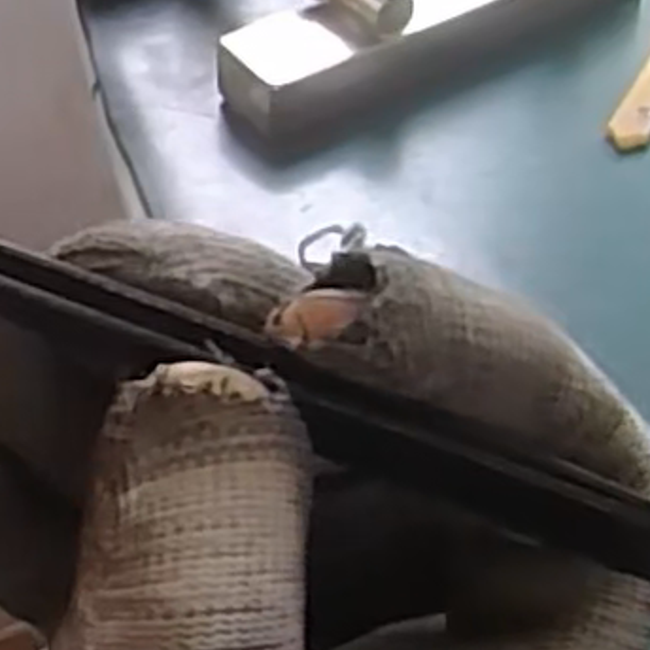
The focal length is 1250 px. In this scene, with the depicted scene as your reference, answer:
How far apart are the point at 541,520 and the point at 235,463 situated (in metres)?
0.033

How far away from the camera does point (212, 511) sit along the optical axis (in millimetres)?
108

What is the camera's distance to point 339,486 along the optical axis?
0.458ft

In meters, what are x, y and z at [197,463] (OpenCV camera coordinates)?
(-0.011, 0.012, 0.110)

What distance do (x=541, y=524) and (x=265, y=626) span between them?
0.104ft

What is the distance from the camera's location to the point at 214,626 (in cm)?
10.5

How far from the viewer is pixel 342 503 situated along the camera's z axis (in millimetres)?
139

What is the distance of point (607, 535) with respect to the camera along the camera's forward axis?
123 millimetres

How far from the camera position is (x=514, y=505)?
0.123 meters

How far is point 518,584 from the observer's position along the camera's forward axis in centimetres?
12.5

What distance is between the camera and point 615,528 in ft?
0.400

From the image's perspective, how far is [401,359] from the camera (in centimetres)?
11.3

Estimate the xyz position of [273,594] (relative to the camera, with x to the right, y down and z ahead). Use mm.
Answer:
(-5, 24, 110)

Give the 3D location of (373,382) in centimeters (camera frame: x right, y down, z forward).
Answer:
(0.4, 0.5, 11.5)
